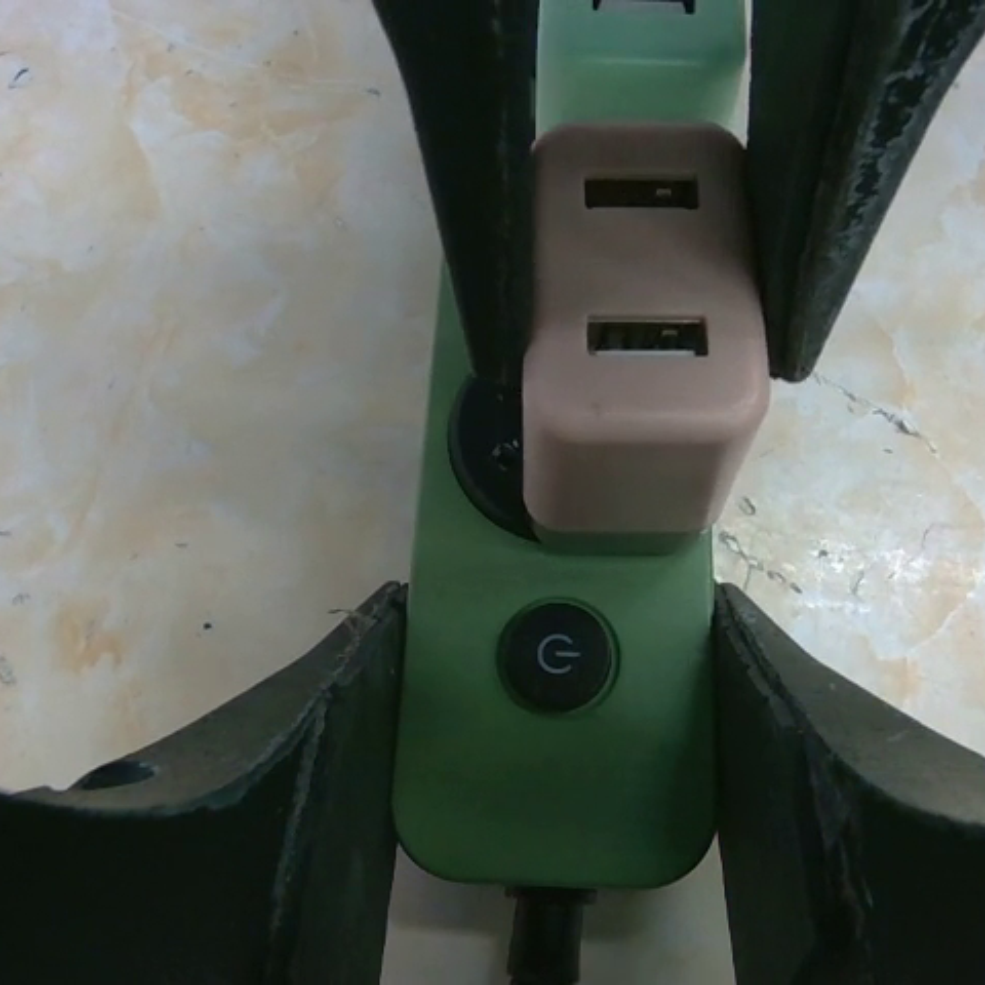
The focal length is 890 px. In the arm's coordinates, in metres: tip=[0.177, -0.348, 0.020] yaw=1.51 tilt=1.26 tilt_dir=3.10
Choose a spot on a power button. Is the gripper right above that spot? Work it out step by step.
Power button: at (559, 651)
Spot straight below the gripper: (558, 607)
Error right in the image ≈ 0.002 m
Error up in the image ≈ -0.012 m
Image right, in the arm's axes = (cos(yaw), sin(yaw)) = (cos(1.51), sin(1.51)) = (0.061, 0.998)
Image up, in the arm's axes = (-sin(yaw), cos(yaw)) = (-0.998, 0.061)
Move = error right × image right + error up × image up = 0.002 × (0.061, 0.998) + (-0.012) × (-0.998, 0.061) = (0.012, 0.001) m
Goal = tip + move = (0.177, -0.348) + (0.012, 0.001) = (0.189, -0.347) m
Length of the move = √(0.012² + 0.001²) = 0.012 m
Lined up (within 0.02 m)? 0.012 < 0.02, so yes
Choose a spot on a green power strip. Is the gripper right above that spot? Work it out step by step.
Green power strip: at (546, 799)
Spot straight below the gripper: (558, 607)
Error right in the image ≈ 0.000 m
Error up in the image ≈ -0.032 m
Image right, in the arm's axes = (cos(yaw), sin(yaw)) = (cos(1.51), sin(1.51)) = (0.061, 0.998)
Image up, in the arm's axes = (-sin(yaw), cos(yaw)) = (-0.998, 0.061)
Move = error right × image right + error up × image up = 0.000 × (0.061, 0.998) + (-0.032) × (-0.998, 0.061) = (0.032, -0.002) m
Goal = tip + move = (0.177, -0.348) + (0.032, -0.002) = (0.209, -0.350) m
Length of the move = √(0.032² + (-0.002)²) = 0.032 m
Lined up (within 0.02 m)? 0.032 ≥ 0.02, so no
